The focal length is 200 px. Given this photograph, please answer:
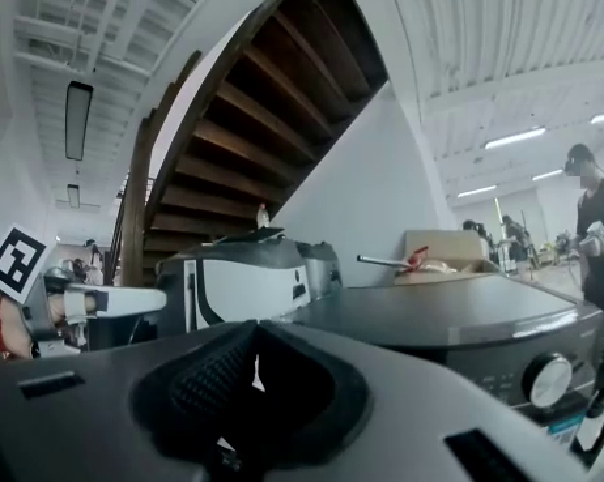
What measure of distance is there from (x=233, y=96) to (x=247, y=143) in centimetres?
41.2

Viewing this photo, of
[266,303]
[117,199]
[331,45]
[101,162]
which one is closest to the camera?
[266,303]

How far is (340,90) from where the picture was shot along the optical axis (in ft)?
4.74

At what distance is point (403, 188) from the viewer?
1.63m

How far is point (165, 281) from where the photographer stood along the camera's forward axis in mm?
746

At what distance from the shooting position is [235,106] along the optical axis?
3.297ft

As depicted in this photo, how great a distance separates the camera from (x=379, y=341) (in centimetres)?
27.5

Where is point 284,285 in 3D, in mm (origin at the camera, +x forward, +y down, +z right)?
(727, 165, -63)

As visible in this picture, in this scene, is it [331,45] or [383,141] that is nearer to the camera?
[331,45]

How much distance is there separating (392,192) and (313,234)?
2.716 ft

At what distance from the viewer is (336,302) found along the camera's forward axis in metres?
0.59

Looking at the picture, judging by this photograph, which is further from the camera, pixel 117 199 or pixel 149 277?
pixel 117 199

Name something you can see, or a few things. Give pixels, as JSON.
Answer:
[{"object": "round dial", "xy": [547, 380]}]

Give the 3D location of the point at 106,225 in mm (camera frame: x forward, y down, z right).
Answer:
(3549, -293, -4976)

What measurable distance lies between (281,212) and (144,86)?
6.273ft

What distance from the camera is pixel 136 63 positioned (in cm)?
85.5

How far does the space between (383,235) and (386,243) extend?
0.07 meters

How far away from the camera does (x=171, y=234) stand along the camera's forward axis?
157.1 centimetres
